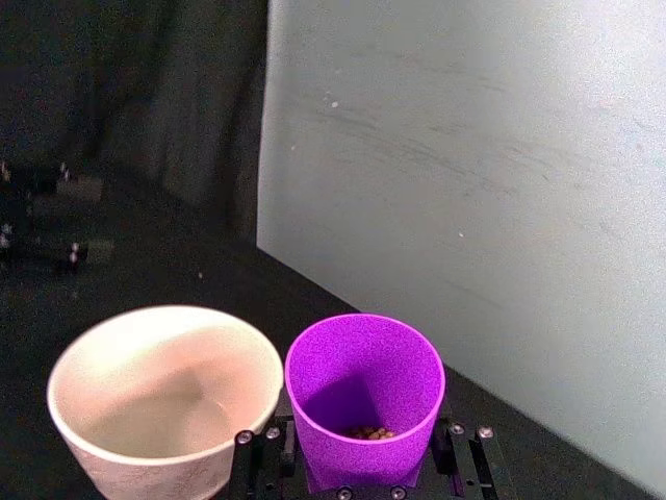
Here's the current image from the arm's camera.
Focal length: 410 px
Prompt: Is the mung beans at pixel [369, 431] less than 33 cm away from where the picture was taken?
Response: Yes

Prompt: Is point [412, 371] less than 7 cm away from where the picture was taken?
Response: No

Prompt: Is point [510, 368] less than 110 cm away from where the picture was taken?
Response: Yes

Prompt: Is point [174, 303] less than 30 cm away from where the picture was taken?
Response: No

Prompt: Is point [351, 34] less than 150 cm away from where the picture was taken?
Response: Yes

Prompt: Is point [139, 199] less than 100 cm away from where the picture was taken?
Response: Yes

